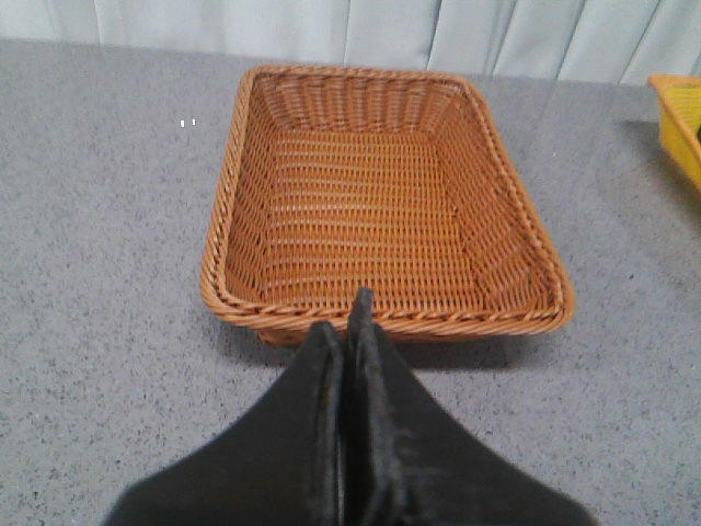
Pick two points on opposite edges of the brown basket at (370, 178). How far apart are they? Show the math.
Actual size: about 24.2 cm
Edge pixels: (215, 205), (531, 205)
Size in the image = 531 - 215 = 316 px
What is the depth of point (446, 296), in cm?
41.2
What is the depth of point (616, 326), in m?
0.428
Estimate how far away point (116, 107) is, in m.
0.595
